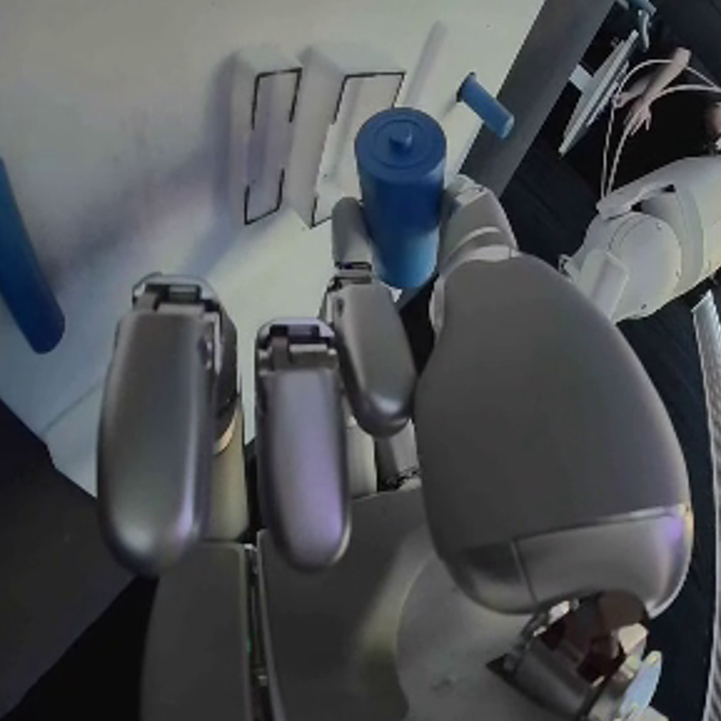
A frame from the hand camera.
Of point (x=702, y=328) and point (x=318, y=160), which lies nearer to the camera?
point (x=318, y=160)

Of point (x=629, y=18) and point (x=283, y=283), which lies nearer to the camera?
point (x=283, y=283)

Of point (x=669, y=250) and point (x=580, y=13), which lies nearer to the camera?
point (x=669, y=250)

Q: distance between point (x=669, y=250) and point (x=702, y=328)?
304.6 cm

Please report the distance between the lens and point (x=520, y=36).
20.5 cm

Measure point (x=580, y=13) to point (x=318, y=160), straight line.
43.4 cm

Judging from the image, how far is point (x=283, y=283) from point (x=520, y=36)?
25.5 cm

